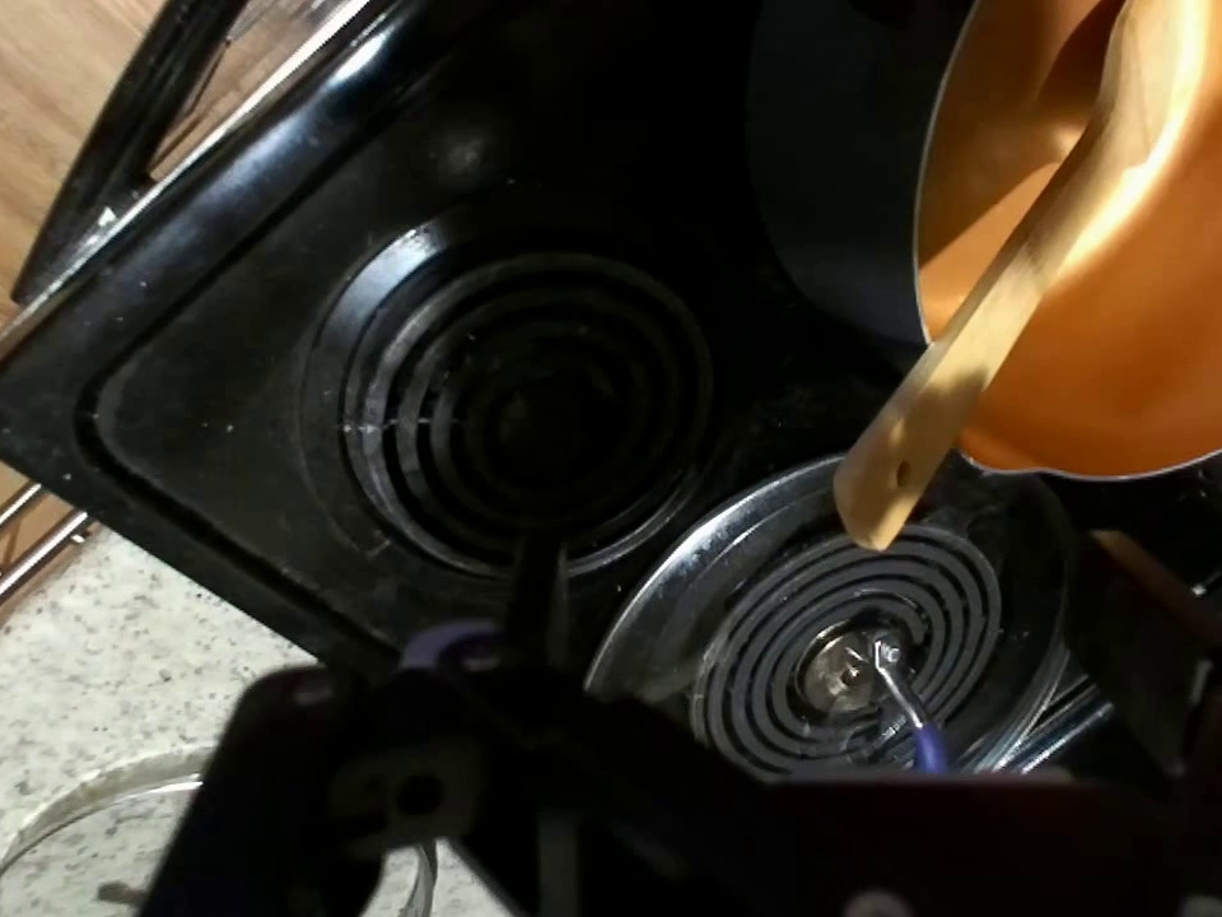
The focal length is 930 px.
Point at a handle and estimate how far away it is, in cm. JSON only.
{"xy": [177, 52], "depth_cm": 34.0}
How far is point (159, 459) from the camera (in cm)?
33.9
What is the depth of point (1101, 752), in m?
0.586
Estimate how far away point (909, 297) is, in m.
0.261
